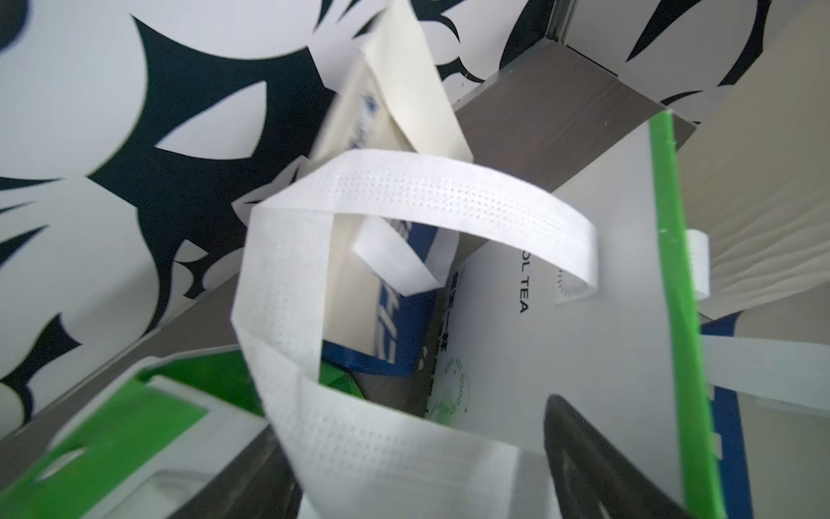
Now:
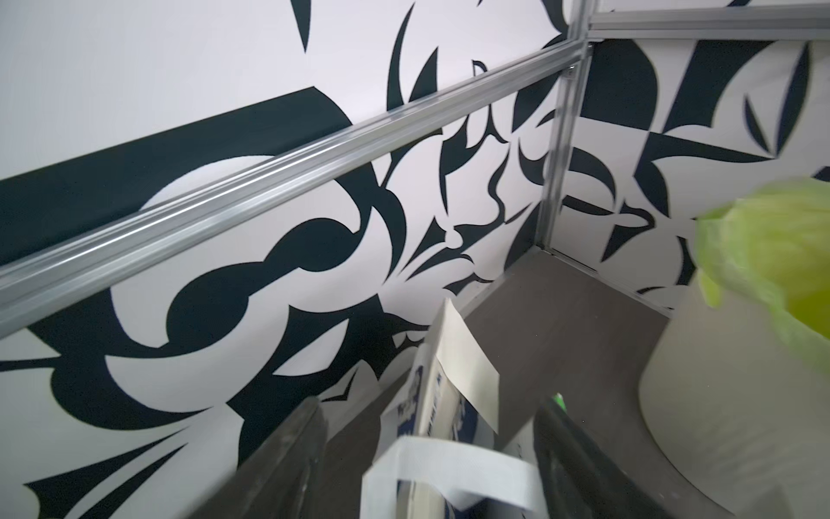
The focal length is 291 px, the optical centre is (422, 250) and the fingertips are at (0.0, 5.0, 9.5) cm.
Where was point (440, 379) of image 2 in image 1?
[374, 107]
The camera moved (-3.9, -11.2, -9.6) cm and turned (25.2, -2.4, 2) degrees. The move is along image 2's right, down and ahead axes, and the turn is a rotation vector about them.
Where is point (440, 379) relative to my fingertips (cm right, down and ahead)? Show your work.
Same point in image 1: (374, 107)
Lens distortion: small, but non-square pixels can throw off triangulation
Depth by eye ≈ 26.4 cm
Right of the camera ≈ 1.6 cm
Down from the camera ≈ 11.1 cm
From the fingertips = (right, down, depth) − fingertips = (1.6, 11.1, 26.4) − (0.0, 5.0, 9.5) = (1.6, 6.1, 16.9) cm
Between the fingers? no
